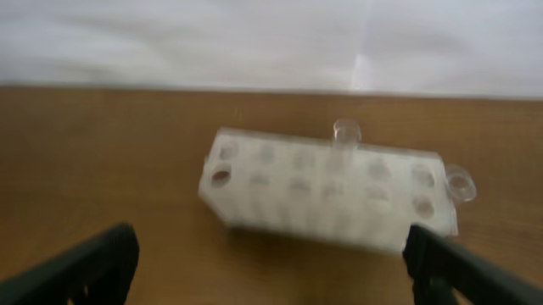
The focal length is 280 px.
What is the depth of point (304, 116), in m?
0.351
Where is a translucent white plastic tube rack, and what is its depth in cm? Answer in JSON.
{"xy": [327, 199], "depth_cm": 20.4}
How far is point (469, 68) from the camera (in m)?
0.305
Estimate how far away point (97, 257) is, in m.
0.076
